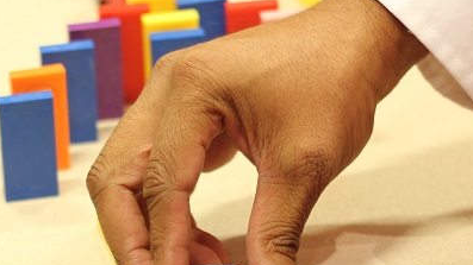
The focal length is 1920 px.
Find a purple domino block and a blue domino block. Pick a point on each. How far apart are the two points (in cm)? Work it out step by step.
Purple domino block: at (105, 63), depth ≈ 85.3 cm
Blue domino block: at (27, 145), depth ≈ 80.0 cm
Gap in the image plane ≈ 5.1 cm
Depth gap = 85.3 - 80.0 = 5.3 cm
Total distance = √(gap in the image plane² + depth gap²) = √(5.1² + 5.3²) = 7.4 cm
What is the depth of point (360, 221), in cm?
79.9
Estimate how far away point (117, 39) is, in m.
0.848
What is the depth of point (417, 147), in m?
0.850
